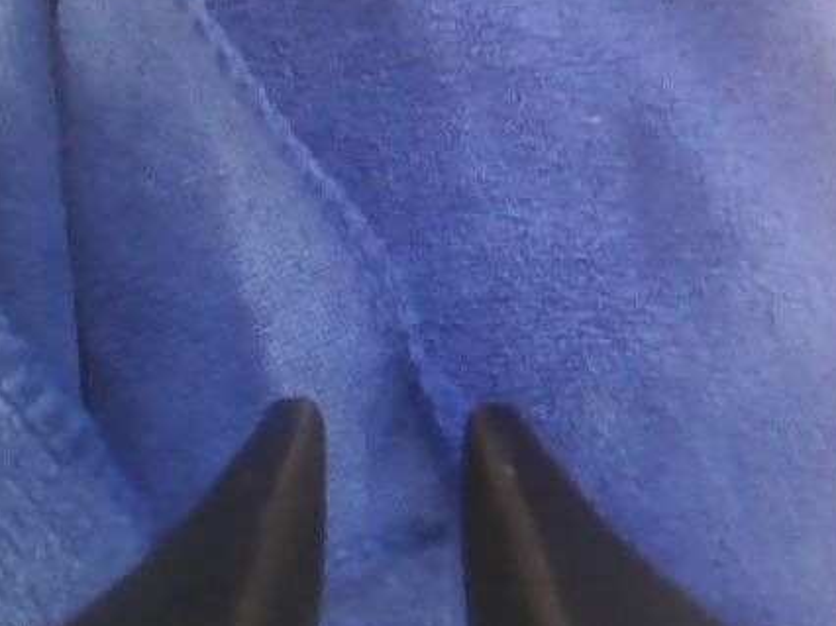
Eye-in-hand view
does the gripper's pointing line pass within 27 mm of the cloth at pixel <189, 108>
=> No.
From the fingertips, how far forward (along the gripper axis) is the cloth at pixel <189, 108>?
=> The along-axis distance from the fingertips to the cloth at pixel <189, 108> works out to 38 mm.
